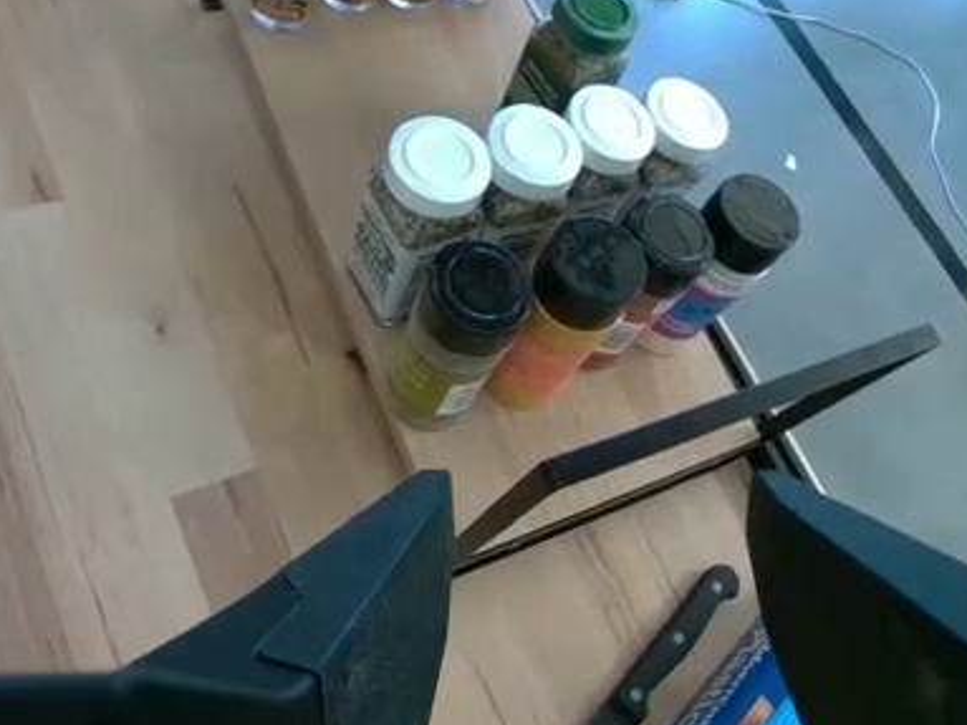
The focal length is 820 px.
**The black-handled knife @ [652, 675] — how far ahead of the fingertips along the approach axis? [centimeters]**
24.5 cm

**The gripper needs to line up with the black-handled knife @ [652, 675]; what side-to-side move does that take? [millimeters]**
Right 54 mm

